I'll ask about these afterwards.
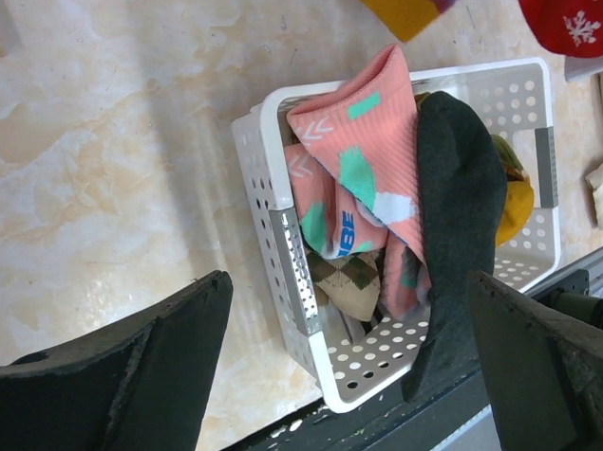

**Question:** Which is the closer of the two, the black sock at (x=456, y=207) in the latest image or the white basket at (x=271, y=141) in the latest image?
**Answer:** The white basket.

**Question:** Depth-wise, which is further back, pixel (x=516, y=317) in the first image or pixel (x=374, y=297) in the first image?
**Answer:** Pixel (x=374, y=297) in the first image.

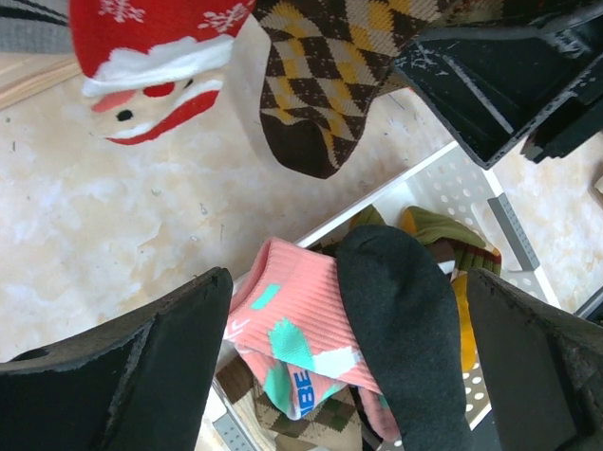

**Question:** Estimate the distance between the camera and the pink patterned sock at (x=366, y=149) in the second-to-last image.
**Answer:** About 27.4 centimetres.

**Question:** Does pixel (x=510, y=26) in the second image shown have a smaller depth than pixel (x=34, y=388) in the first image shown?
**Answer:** No.

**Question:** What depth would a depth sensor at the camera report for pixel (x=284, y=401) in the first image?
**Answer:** About 34.3 centimetres.

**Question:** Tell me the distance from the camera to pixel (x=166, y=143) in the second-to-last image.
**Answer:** About 28.0 centimetres.

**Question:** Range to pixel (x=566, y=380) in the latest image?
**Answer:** About 7.6 centimetres.

